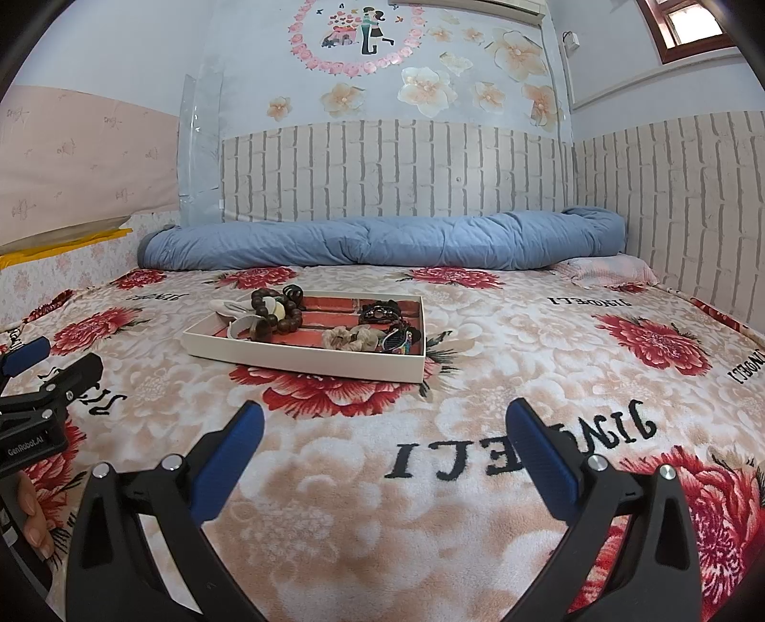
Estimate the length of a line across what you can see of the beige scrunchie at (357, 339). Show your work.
Actual span ≈ 7.4 cm
Edge pixels: (322, 338), (380, 338)
Span in pixels = 380 - 322 = 58 px
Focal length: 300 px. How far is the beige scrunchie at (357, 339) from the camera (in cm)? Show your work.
Depth = focal length × actual span / span in pixels = 300 × 7.4 / 58 = 38.3 cm
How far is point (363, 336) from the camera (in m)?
0.360
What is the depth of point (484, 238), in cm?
91.1
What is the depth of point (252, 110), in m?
1.117
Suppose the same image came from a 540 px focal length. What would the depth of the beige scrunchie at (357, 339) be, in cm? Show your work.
Depth = focal length × actual span / span in pixels = 540 × 7.4 / 58 = 68.9 cm
